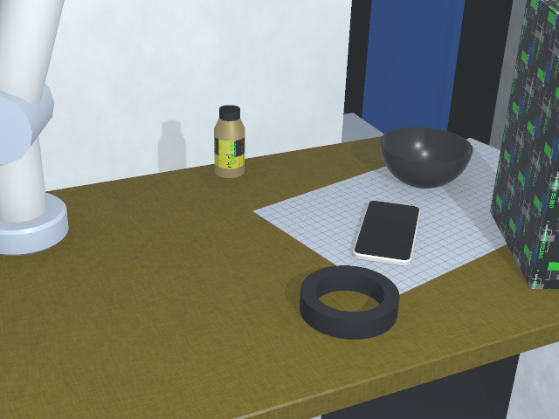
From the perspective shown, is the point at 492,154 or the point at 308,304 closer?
the point at 308,304

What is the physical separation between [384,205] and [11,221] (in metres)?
0.481

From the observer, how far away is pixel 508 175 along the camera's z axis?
1.036m

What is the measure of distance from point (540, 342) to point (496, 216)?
0.772ft

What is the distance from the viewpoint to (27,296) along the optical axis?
0.904m

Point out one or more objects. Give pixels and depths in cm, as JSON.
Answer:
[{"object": "phone", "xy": [387, 233], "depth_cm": 103.7}, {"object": "bowl", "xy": [424, 151], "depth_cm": 123.4}]

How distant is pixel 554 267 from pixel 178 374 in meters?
0.446

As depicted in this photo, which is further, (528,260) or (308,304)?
(528,260)

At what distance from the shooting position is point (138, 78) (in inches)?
54.76

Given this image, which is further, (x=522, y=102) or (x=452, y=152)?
(x=452, y=152)

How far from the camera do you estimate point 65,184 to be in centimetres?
141.8

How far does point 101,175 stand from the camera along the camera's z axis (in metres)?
1.441

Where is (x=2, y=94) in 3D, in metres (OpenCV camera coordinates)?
(-0.304, -0.126, 0.893)

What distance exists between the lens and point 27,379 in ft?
2.565

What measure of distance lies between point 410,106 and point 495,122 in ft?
1.715

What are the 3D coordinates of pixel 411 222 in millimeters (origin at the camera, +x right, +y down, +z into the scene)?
(173, 17, 1066)

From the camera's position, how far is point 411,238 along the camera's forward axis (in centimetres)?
102.7

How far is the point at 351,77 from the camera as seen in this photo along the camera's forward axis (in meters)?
4.259
